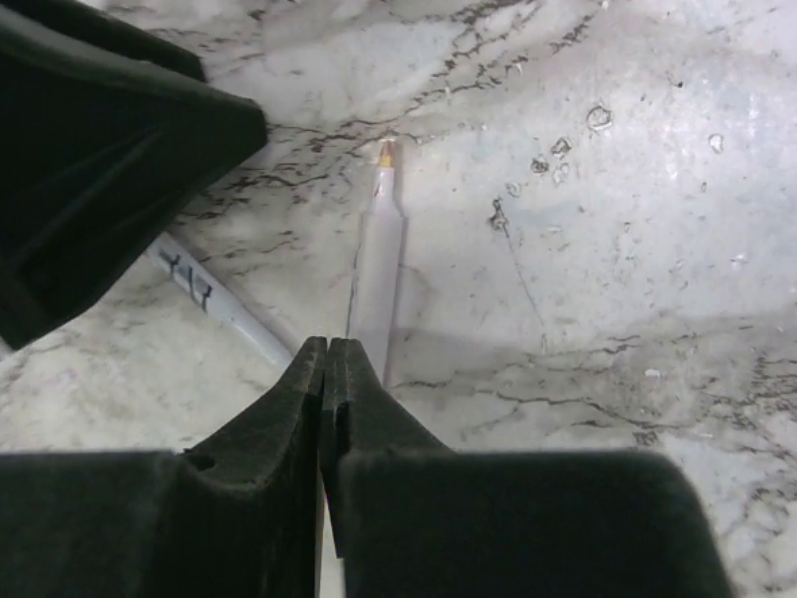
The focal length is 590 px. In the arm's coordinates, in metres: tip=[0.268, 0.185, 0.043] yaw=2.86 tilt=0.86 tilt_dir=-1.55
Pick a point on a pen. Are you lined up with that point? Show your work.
Pen: at (377, 254)
Where the gripper would land if lowered straight down: (367, 332)
Gap right in the picture ≈ 0.003 m
Gap up in the picture ≈ 0.024 m
Picture right, in the arm's axes = (cos(yaw), sin(yaw)) = (cos(2.86), sin(2.86)) = (-0.961, 0.278)
Picture up, in the arm's axes = (-sin(yaw), cos(yaw)) = (-0.278, -0.961)
Move = gap right · picture right + gap up · picture up = 0.003 · (-0.961, 0.278) + 0.024 · (-0.278, -0.961) = (-0.010, -0.022) m
New position = tip + move = (0.268, 0.185) + (-0.010, -0.022) = (0.258, 0.163) m
Distance to move = √((-0.010)² + (-0.022)²) = 0.024 m
Lined up (within 0.02 m)? 0.024 ≥ 0.02, so no
